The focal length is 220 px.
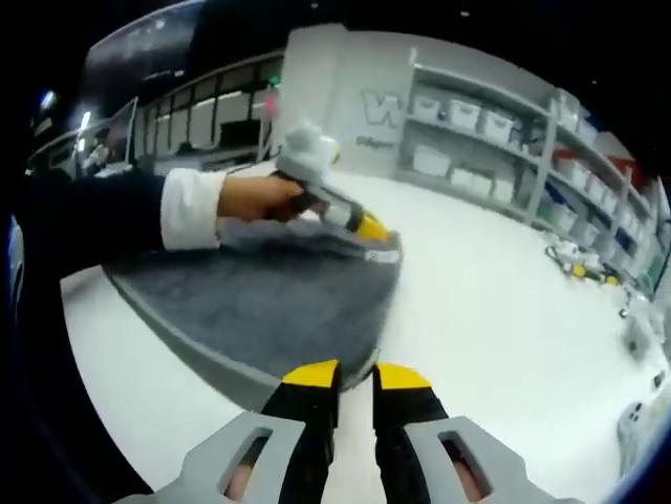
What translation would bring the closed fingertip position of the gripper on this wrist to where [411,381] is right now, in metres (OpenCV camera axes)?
(0.017, -0.001, -0.039)

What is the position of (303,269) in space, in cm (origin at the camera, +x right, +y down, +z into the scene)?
(-5.7, 0.9, 27.7)

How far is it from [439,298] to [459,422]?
0.23 meters

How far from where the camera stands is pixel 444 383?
0.558ft

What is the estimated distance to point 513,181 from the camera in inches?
79.58

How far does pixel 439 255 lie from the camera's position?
39.3cm

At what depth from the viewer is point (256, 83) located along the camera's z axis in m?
2.61

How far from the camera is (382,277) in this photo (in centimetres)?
29.0

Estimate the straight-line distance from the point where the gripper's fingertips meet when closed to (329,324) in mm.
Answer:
77

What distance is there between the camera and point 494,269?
38.4 cm

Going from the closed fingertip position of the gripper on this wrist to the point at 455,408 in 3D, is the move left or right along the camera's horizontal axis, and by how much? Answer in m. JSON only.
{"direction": "right", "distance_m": 0.081}

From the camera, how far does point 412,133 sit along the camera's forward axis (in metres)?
2.20

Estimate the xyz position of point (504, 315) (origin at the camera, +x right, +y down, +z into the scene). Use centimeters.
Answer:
(22.9, 7.8, 26.3)

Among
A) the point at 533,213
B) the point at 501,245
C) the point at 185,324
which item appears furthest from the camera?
the point at 533,213

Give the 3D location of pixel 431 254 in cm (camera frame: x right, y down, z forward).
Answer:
(15.2, -1.4, 39.1)

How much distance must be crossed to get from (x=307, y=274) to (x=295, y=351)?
115mm

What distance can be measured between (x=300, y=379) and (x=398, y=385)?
0.05 meters

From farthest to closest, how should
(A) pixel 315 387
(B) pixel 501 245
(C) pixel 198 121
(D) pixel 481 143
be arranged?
(C) pixel 198 121 > (D) pixel 481 143 > (B) pixel 501 245 > (A) pixel 315 387

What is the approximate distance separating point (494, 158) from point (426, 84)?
45.78 inches

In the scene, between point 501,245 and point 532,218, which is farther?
point 532,218

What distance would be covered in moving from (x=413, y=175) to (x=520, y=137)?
5.094 ft

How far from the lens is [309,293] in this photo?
237 millimetres

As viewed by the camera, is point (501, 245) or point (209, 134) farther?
point (209, 134)

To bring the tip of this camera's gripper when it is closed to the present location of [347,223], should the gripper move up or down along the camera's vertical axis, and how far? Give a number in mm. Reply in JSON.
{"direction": "up", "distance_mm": 107}

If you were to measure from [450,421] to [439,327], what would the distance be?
186 millimetres

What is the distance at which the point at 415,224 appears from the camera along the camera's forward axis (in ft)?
1.71
